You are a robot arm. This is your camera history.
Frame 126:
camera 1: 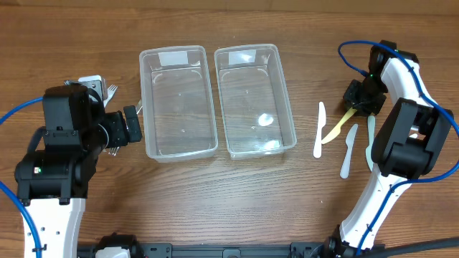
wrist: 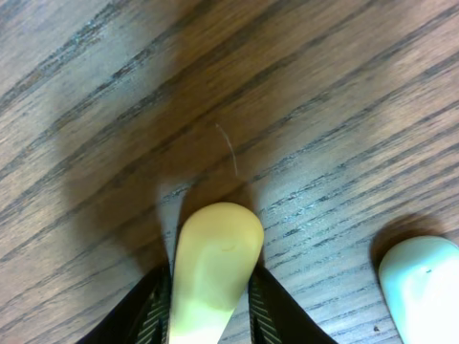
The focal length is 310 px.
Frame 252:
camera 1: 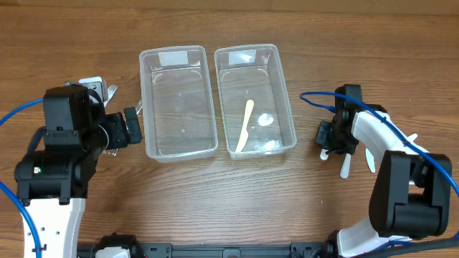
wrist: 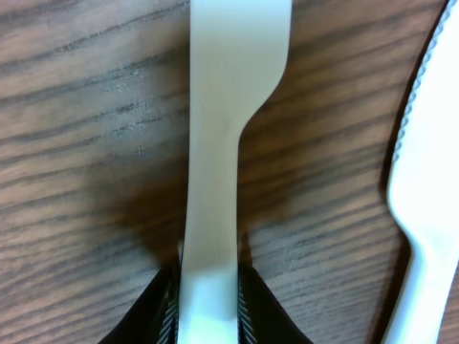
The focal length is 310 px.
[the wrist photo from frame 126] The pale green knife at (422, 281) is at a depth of 89 millimeters.
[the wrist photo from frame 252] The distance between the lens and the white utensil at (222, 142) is 79 millimeters.
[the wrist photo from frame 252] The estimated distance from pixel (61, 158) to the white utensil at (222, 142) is 43 millimeters.
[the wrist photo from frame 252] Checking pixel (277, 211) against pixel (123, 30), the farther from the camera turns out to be pixel (277, 211).
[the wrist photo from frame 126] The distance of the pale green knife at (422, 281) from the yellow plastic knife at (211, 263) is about 58 millimeters.
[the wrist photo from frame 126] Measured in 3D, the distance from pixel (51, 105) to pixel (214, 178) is 42 millimeters.
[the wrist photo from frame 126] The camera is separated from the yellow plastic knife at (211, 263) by 81 millimeters.
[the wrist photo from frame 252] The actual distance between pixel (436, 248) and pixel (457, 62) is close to 51 millimeters.
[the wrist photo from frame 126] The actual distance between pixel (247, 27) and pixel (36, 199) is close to 67 millimeters.
